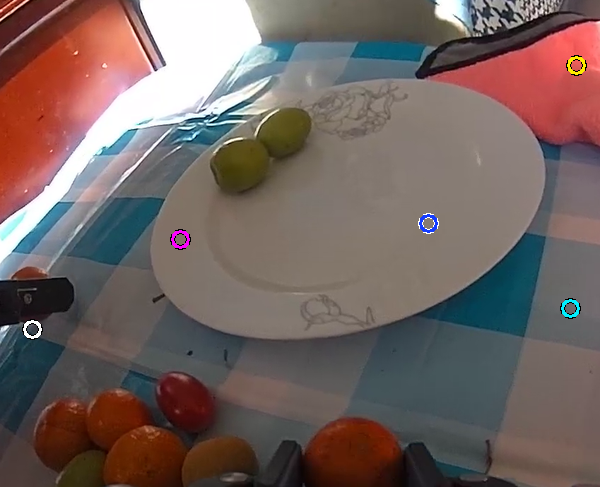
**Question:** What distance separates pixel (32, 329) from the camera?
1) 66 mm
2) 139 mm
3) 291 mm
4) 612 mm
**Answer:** 3

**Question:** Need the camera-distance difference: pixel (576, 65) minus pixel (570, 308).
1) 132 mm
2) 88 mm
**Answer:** 2

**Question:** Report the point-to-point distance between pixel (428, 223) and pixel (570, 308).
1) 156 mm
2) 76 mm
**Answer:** 2

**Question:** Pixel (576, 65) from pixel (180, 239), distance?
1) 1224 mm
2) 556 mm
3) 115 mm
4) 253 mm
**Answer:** 4

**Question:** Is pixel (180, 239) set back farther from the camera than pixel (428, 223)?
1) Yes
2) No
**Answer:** 1

